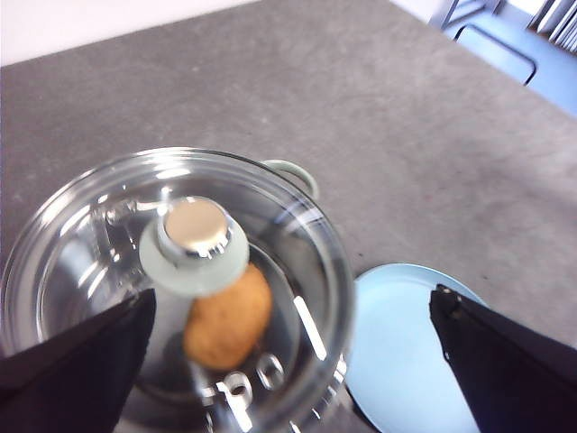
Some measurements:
which one is more distant the surface at 149,77 or the surface at 207,321
Answer: surface at 149,77
Which has the larger distance to the camera, the surface at 508,108 or the surface at 143,142?
Answer: surface at 508,108
Note to self: check how much farther the surface at 113,249 is from the camera than the surface at 113,361. I need it in millimetres. Digits only.
Answer: 265
Length of the straight line joining the surface at 50,212 and the surface at 207,321? I need it in millimetres. Digits only.
Answer: 143
Estimate the camera's range to the surface at 50,212. I need it in millimetres. Digits only.
Answer: 309
